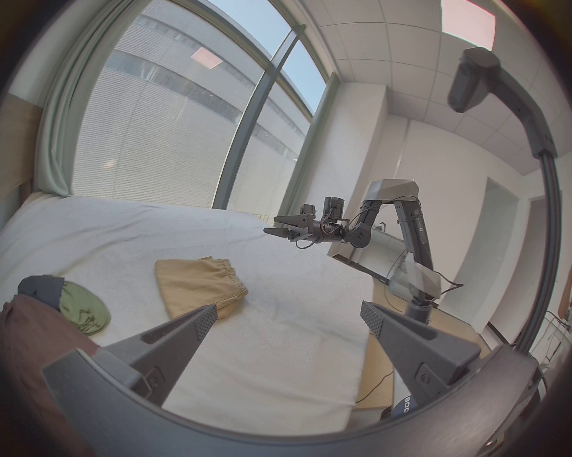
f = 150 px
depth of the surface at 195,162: 117 centimetres.
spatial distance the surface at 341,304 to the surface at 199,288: 56 centimetres.
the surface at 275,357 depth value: 30 centimetres.
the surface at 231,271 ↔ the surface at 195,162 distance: 116 centimetres.
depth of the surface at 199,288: 37 centimetres.
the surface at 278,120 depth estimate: 160 centimetres.
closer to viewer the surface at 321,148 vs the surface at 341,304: The surface at 341,304.
